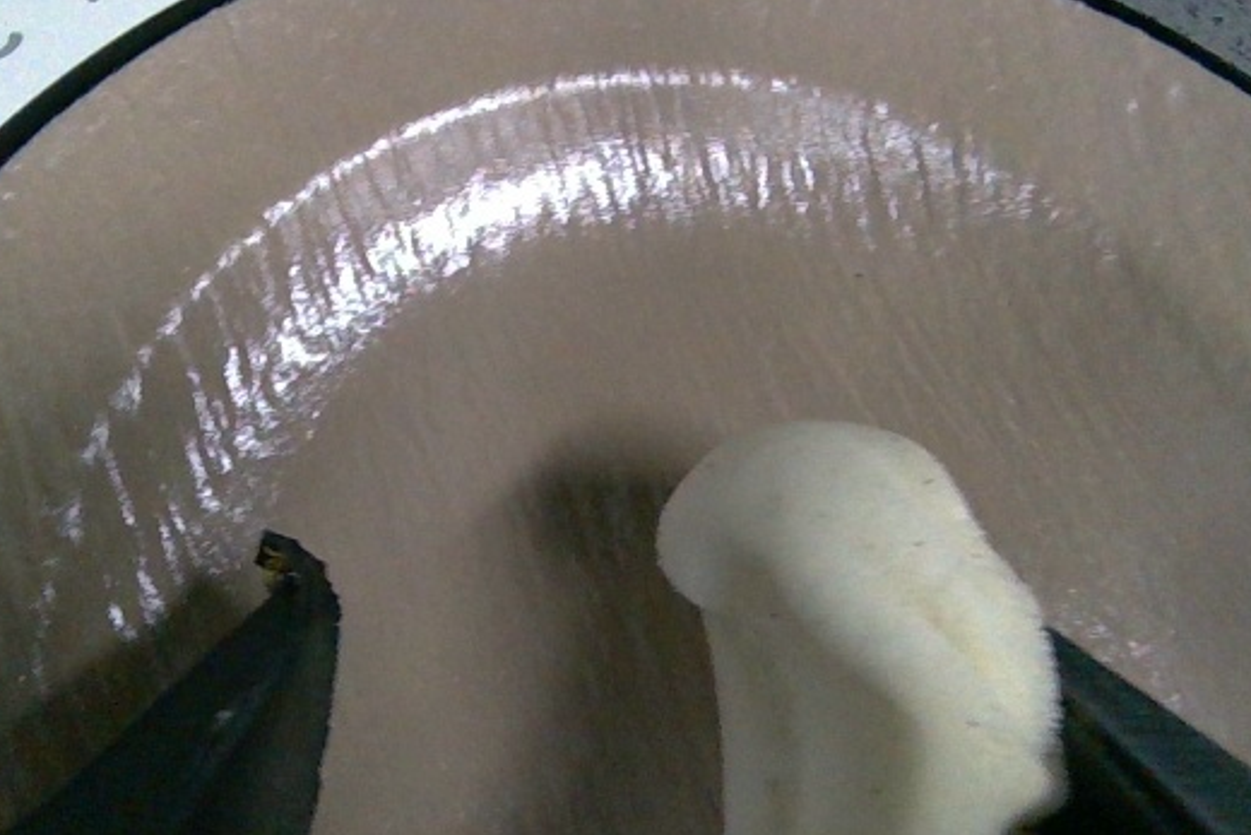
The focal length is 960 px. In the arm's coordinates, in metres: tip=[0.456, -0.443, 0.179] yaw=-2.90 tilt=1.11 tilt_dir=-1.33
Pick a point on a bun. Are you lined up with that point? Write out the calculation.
Bun: at (867, 699)
Going straight down, the gripper lands at: (610, 647)
Error right in the image ~ 0.017 m
Error up in the image ~ -0.016 m
Image right, in the arm's axes = (cos(yaw), sin(yaw)) = (cos(-2.90), sin(-2.90)) = (-0.971, -0.239)
Image up, in the arm's axes = (-sin(yaw), cos(yaw)) = (0.239, -0.971)
Move = error right * image right + error up * image up = 0.017 * (-0.971, -0.239) + (-0.016) * (0.239, -0.971) = (-0.020, 0.011) m
New position = tip + move = (0.456, -0.443) + (-0.020, 0.011) = (0.436, -0.432) m
Length of the move = sqrt((-0.020)**2 + 0.011**2) = 0.023 m
Lined up (within 0.02 m)? 0.023 >= 0.02, so no
